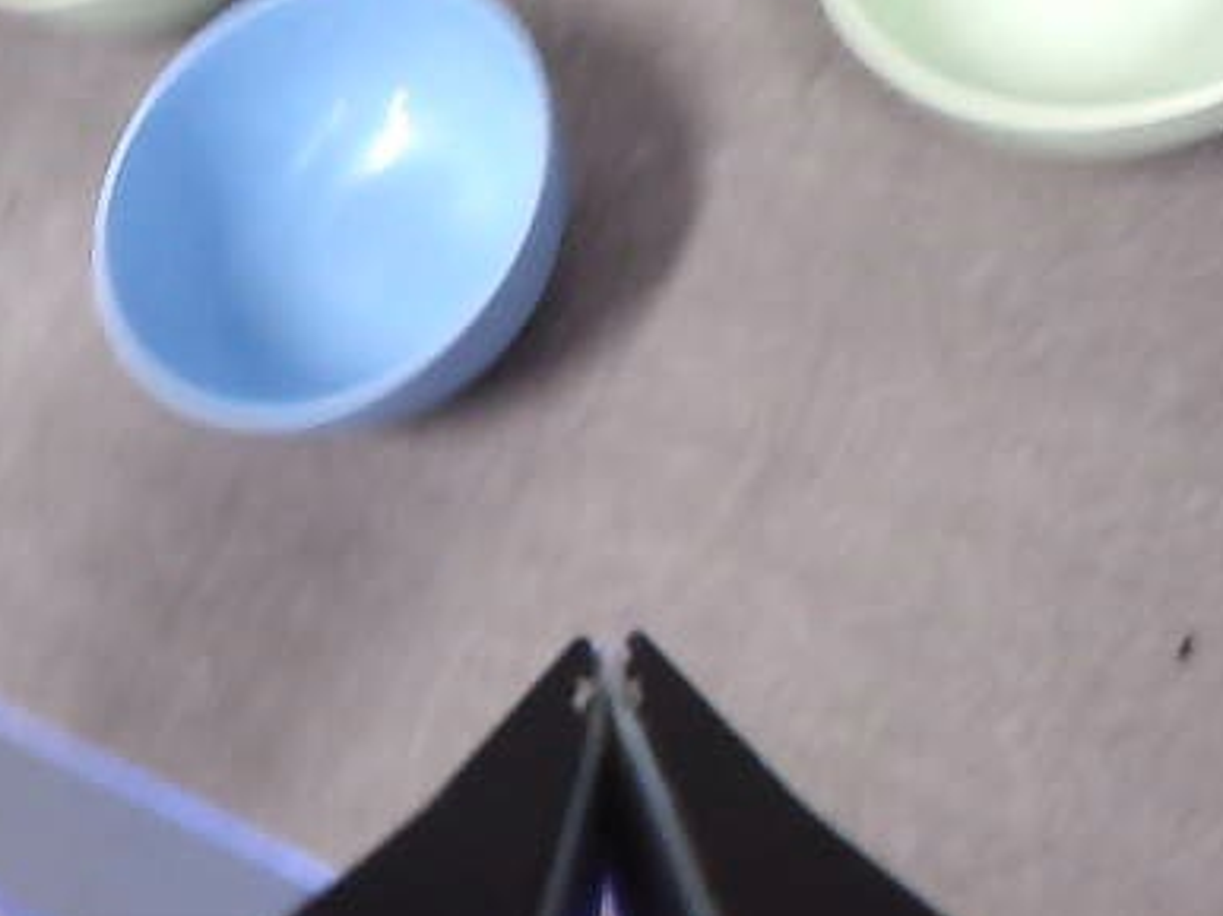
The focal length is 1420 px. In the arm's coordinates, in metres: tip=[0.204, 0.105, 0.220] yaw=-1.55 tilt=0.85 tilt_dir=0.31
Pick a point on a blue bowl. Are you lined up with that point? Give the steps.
Blue bowl: at (327, 226)
Where the gripper would land, going straight down: (899, 898)
Offset right in the picture ≈ -0.159 m
Offset up in the picture ≈ 0.199 m
Picture right, in the arm's axes = (cos(yaw), sin(yaw)) = (cos(-1.55), sin(-1.55)) = (0.021, -1.000)
Picture up, in the arm's axes = (-sin(yaw), cos(yaw)) = (1.000, 0.021)
Move = offset right · picture right + offset up · picture up = -0.159 · (0.021, -1.000) + 0.199 · (1.000, 0.021) = (0.196, 0.163) m
New position = tip + move = (0.204, 0.105) + (0.196, 0.163) = (0.400, 0.268) m
Length of the move = √(0.196² + 0.163²) = 0.255 m
Lined up (within 0.02 m)? 0.255 ≥ 0.02, so no
